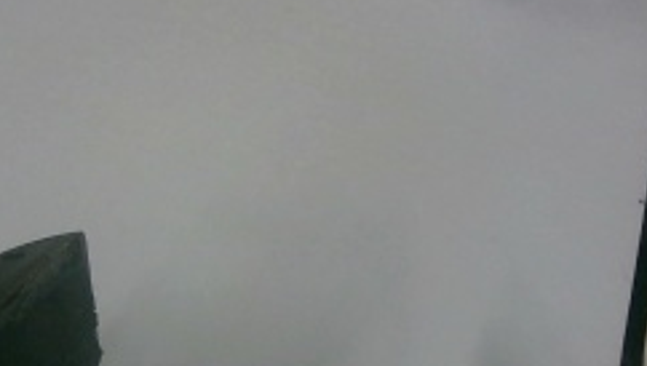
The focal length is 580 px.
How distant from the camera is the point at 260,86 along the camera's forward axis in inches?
8.94

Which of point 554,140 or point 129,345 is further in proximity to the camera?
point 554,140

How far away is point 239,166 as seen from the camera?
0.635 feet

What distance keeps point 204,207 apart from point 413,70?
0.110m

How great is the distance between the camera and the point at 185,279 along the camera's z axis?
16.0cm

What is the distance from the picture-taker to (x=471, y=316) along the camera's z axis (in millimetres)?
157

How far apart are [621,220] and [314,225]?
0.332 feet

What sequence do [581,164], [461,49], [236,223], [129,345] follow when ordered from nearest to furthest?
1. [129,345]
2. [236,223]
3. [581,164]
4. [461,49]

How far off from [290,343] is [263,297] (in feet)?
0.052

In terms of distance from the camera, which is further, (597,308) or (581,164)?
(581,164)

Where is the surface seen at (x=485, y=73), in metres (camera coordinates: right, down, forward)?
(0.067, -0.045, 0.245)

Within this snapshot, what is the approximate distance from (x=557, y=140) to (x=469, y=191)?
4.8cm

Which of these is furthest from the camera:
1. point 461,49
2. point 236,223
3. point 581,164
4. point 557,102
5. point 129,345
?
point 461,49

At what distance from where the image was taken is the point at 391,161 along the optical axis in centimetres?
20.1

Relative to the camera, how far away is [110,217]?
17.4 cm

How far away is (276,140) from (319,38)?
0.231ft

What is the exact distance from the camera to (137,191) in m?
0.183

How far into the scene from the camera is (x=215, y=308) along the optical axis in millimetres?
153

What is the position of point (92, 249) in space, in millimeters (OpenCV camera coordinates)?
(-66, 19, 165)

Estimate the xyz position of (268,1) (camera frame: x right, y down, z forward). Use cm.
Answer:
(-2.5, -8.3, 27.5)

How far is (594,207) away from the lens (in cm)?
19.2

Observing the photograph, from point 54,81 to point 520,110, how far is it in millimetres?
177

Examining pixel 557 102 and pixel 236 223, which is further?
pixel 557 102
